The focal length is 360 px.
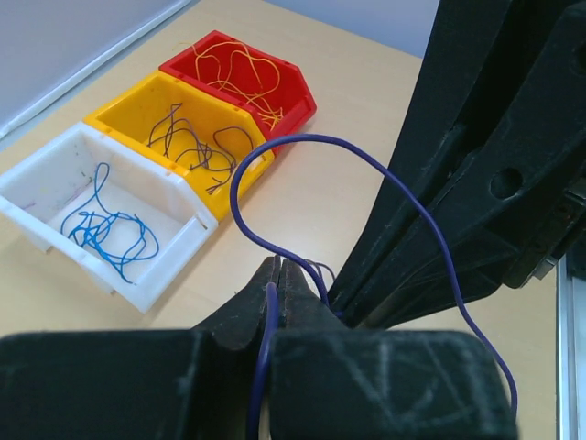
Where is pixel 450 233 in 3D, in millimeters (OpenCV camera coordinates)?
(47, 2, 108)

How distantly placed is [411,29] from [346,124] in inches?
11.19

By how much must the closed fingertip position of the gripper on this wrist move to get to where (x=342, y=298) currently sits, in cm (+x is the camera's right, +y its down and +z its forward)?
(2.2, 0.9, -2.6)

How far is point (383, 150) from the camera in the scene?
0.535 m

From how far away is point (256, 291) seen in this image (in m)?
0.103

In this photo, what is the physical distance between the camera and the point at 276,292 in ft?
0.335

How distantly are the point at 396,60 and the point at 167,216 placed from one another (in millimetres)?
517

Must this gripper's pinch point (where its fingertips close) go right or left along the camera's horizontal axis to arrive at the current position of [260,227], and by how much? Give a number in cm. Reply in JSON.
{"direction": "left", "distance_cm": 3.7}

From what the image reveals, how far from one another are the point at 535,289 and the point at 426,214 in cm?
42.6

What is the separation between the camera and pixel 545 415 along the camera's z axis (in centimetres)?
36.1

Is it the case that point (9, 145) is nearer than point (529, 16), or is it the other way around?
point (529, 16)

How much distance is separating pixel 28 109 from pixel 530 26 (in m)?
0.595

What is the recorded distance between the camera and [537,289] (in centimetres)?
44.0

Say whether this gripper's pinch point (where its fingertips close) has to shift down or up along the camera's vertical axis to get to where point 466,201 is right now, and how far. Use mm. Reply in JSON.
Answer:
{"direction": "up", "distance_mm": 23}

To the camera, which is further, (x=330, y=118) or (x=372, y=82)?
(x=372, y=82)

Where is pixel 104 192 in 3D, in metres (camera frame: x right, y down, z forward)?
(-0.229, -0.038, 0.427)

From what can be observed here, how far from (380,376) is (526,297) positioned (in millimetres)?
490

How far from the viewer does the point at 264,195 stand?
18.15 inches

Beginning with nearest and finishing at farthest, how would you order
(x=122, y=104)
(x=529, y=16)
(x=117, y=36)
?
(x=529, y=16) < (x=122, y=104) < (x=117, y=36)

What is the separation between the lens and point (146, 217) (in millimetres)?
416

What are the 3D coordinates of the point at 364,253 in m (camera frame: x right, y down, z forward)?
(0.024, 0.010, 0.122)

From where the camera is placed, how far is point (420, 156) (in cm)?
11.5

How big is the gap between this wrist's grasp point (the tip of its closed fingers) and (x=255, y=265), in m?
0.262

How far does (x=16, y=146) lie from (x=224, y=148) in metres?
0.265

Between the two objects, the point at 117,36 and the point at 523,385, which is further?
the point at 117,36

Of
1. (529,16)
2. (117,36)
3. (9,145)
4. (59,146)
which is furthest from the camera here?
(117,36)

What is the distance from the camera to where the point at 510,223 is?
0.123 metres
